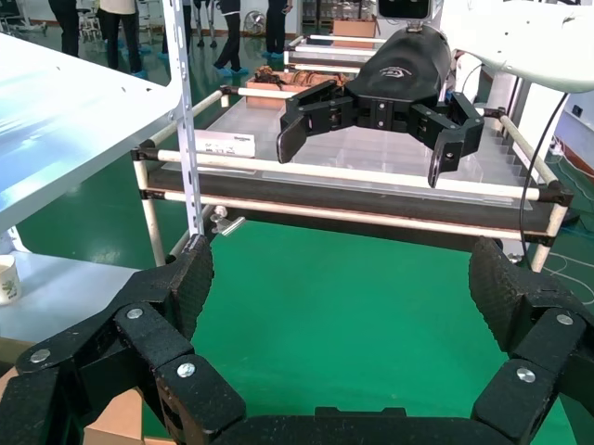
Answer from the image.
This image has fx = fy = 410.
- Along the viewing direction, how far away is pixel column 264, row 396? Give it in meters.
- Approx. 0.491 meters.
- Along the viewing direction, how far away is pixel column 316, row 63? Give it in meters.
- Approx. 1.836 meters.
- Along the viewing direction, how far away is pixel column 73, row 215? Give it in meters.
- Approx. 2.333 meters.
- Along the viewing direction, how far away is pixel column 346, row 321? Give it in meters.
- Approx. 0.593 meters.
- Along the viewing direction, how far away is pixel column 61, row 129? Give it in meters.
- Approx. 0.515 meters.
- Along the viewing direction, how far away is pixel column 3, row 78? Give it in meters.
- Approx. 0.608 meters.
